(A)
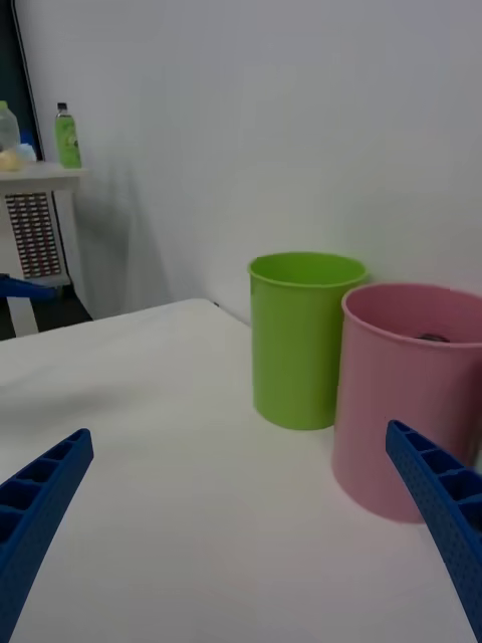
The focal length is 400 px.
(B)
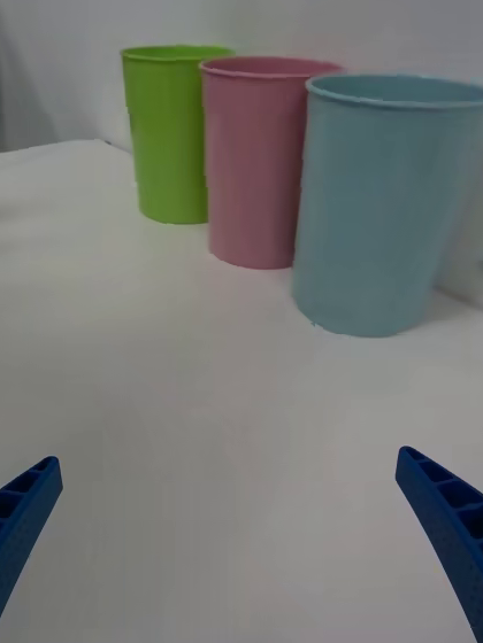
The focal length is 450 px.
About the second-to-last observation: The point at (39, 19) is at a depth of 201.4 cm.
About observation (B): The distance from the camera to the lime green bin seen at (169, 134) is 61.8 cm.
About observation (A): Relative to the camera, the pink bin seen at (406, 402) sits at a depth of 36.7 cm.
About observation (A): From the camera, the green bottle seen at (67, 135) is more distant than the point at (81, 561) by 92.0 cm.
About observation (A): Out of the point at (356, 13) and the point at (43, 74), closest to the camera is the point at (356, 13).
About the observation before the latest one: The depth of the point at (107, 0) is 120.8 cm.
